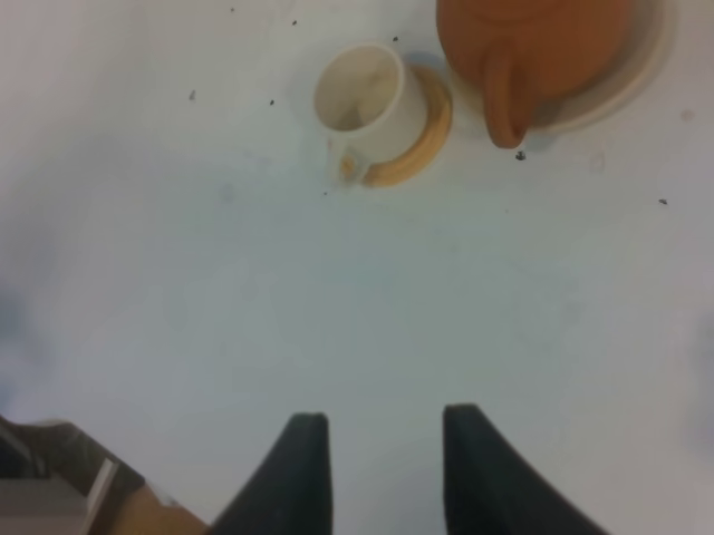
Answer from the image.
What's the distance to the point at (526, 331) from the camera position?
31.9 cm.
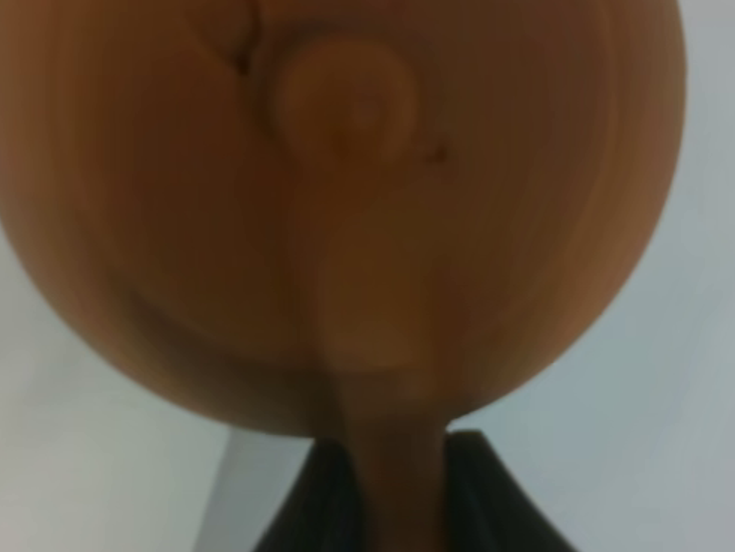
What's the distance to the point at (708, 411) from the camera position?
26.1 cm.
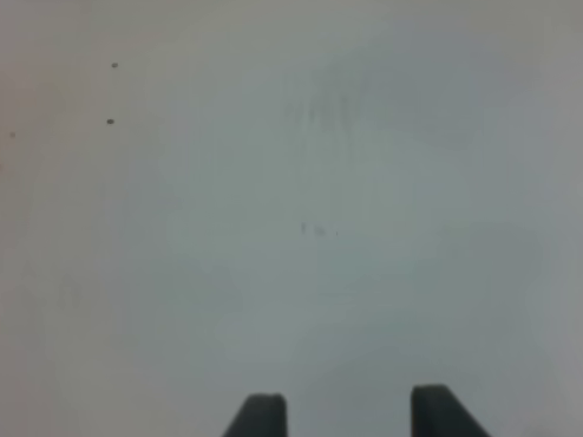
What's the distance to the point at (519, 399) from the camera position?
36.6 cm.
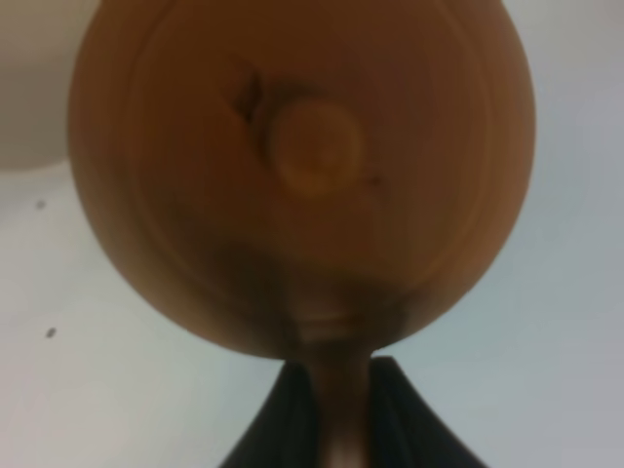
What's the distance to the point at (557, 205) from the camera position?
34.6 cm.
